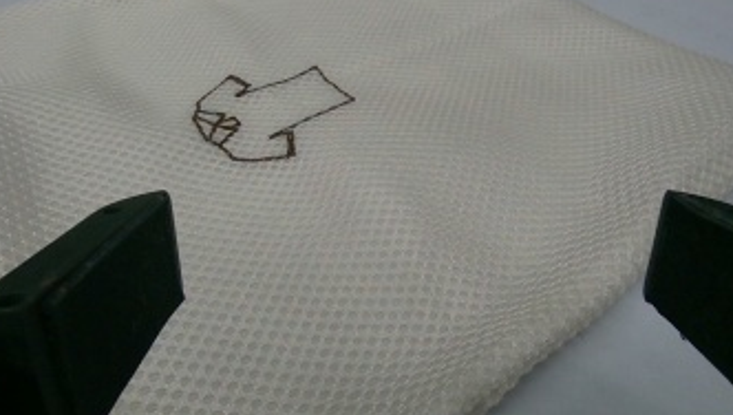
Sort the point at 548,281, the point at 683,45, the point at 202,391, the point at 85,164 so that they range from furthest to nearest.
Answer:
the point at 683,45
the point at 85,164
the point at 548,281
the point at 202,391

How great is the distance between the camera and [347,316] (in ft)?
0.471

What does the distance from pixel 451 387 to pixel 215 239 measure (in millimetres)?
88

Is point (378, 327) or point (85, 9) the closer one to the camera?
point (378, 327)

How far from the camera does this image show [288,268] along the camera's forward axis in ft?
0.505

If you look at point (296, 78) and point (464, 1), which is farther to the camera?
point (464, 1)

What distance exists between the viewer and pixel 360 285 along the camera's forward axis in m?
0.150

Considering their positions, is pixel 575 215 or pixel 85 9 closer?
pixel 575 215

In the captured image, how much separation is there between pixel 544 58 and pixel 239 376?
0.194 metres

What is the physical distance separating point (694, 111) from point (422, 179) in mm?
120

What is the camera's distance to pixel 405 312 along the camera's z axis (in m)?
0.144

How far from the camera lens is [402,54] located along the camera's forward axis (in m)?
0.232

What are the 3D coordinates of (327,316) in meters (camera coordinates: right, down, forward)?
(-0.011, 0.032, 0.143)

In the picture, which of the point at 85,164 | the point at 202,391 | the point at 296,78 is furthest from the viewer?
the point at 296,78

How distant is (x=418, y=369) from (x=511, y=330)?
29mm

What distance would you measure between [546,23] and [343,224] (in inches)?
6.50

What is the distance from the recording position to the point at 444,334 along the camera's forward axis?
0.459 ft

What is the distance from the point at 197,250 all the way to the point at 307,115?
0.075 metres

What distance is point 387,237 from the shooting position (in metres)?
0.161

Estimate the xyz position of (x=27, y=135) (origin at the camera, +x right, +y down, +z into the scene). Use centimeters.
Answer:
(-12.6, -2.7, 17.7)

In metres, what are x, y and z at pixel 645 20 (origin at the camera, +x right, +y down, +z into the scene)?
(0.157, -0.105, 0.263)

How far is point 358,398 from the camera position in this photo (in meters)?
0.128

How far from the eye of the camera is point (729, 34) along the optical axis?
0.256 metres
